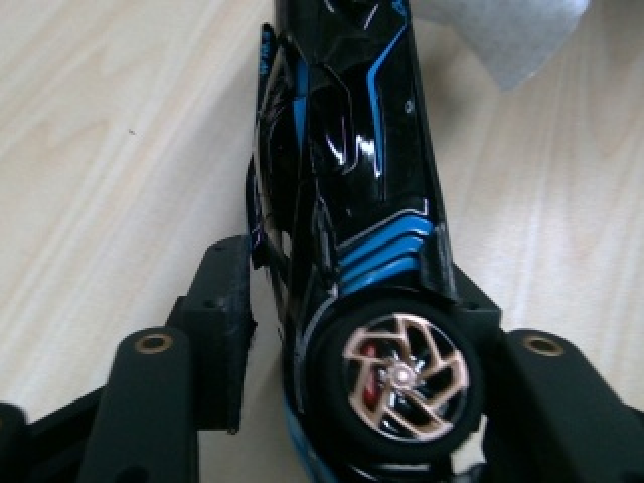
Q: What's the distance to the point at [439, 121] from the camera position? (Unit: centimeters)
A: 15.8cm
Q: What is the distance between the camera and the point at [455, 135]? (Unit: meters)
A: 0.156m
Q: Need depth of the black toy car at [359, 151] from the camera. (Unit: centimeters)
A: 7.3cm
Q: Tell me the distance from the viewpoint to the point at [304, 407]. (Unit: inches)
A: 2.7in
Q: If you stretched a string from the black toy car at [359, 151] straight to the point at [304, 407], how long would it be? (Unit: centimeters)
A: 4.2cm
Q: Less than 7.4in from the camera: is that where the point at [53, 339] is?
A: Yes
